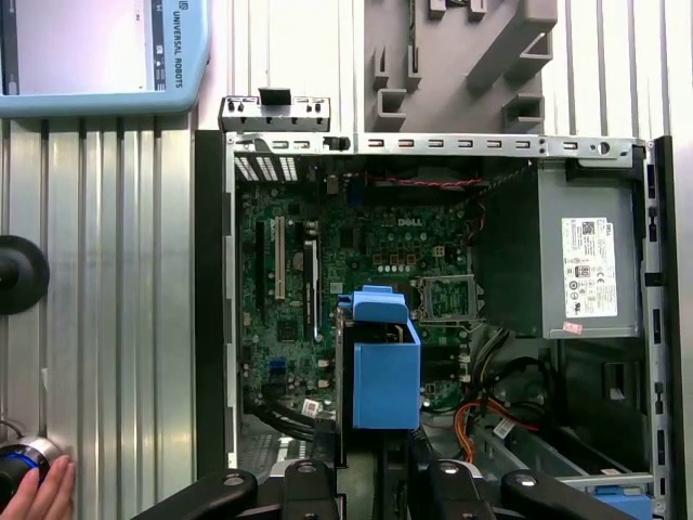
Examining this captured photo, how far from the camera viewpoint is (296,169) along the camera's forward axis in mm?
397

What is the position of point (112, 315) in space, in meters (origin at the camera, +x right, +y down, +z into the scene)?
(-0.253, 0.055, 0.457)

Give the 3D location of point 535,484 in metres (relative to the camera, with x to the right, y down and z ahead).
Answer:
(0.045, 0.052, 0.101)

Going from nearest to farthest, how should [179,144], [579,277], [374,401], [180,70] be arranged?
[374,401], [579,277], [180,70], [179,144]

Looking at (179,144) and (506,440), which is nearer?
(506,440)

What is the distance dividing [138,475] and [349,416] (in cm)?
43.5

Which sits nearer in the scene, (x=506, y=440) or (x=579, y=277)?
(x=579, y=277)

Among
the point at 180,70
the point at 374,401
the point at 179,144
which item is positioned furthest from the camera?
the point at 179,144

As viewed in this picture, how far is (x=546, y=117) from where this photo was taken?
49.9 centimetres

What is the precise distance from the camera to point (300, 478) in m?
0.102

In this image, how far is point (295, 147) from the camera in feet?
0.998

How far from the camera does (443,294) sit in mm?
464

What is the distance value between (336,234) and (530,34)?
25.8 cm

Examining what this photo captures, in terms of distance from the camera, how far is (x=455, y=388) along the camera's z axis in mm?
464

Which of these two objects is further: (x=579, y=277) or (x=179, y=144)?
(x=179, y=144)

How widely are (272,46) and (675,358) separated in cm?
48.6

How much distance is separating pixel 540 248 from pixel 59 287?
0.477m

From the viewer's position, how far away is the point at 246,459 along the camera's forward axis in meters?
0.380

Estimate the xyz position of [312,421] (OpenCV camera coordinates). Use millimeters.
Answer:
(-31, 140, 380)

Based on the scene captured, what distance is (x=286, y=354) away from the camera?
0.451 m

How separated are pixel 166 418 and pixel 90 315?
13.7 centimetres

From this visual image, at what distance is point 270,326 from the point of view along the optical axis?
1.479ft

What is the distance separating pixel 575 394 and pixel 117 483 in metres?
0.496
